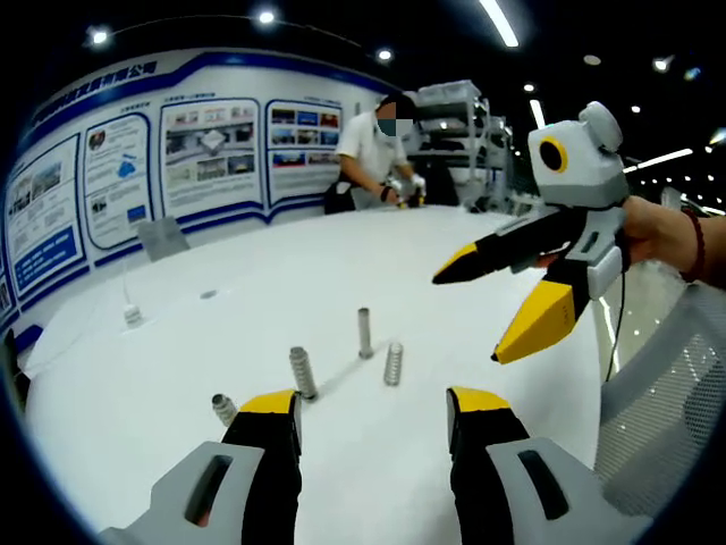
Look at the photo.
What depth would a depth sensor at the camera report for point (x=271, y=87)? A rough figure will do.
About 165 cm
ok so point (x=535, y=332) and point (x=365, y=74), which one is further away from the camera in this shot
Point (x=365, y=74)
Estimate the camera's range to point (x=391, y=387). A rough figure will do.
About 21 cm
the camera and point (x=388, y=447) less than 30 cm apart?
Yes
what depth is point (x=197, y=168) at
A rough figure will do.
About 148 cm
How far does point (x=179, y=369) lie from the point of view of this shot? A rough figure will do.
About 21 cm
